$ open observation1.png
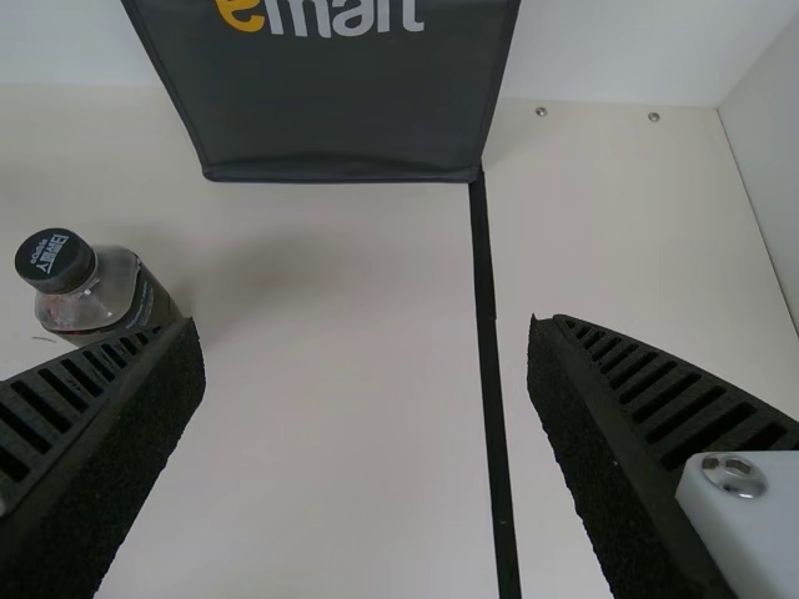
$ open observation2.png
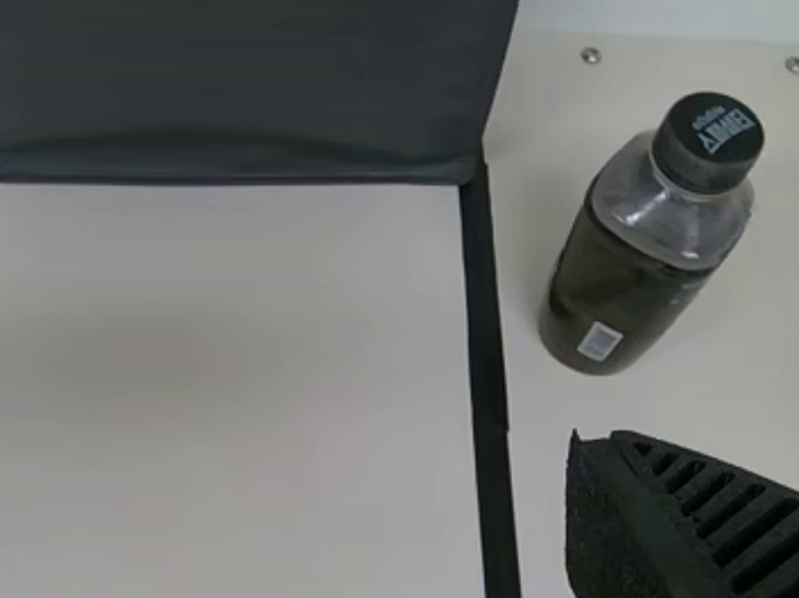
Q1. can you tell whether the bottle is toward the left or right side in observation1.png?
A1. left

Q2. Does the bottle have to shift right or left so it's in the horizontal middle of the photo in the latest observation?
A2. left

